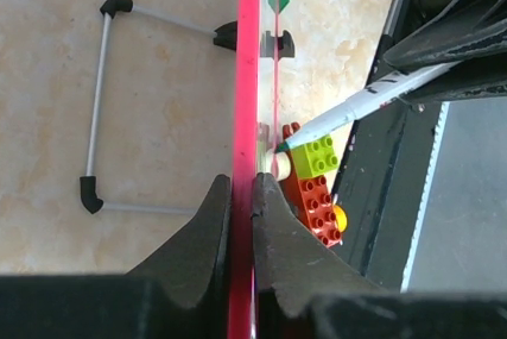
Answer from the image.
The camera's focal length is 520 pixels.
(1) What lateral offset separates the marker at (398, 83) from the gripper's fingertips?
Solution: 6.0 centimetres right.
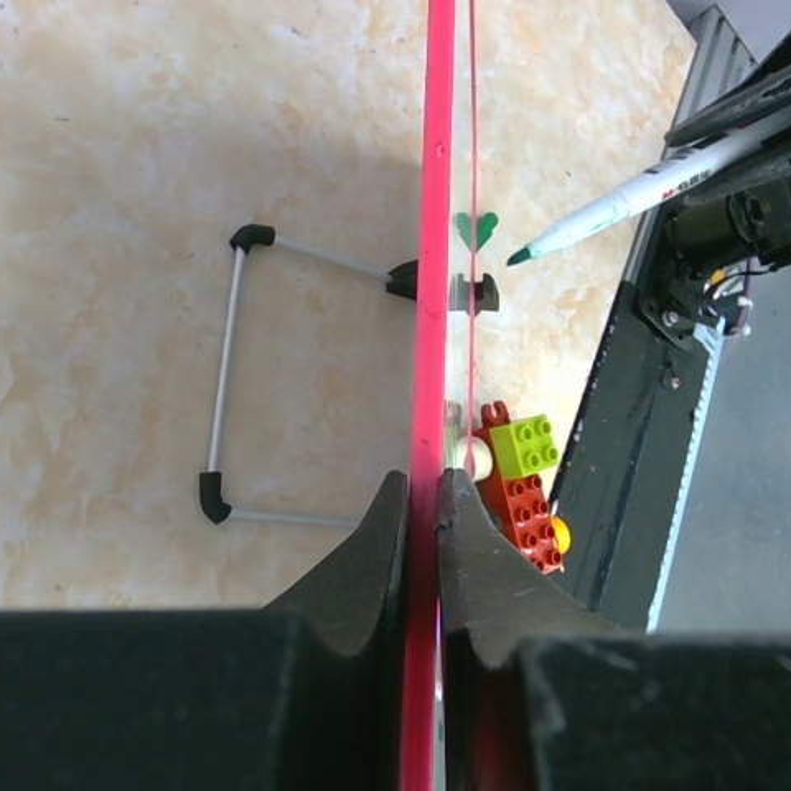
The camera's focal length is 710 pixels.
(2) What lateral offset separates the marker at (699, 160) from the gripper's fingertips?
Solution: 7.3 centimetres right.
